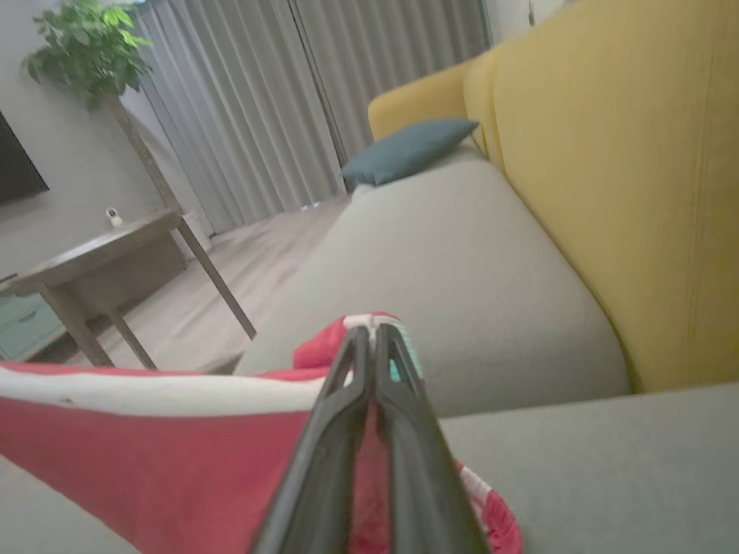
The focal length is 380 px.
Camera distance of pixel column 526, row 77?
A. 491 mm
B. 775 mm
B
Camera distance of pixel column 520, row 342?
A. 625 mm
B. 445 mm
B
Camera distance of pixel column 392, row 53?
A. 3232 mm
B. 11478 mm
C. 21629 mm
D. 6091 mm
A
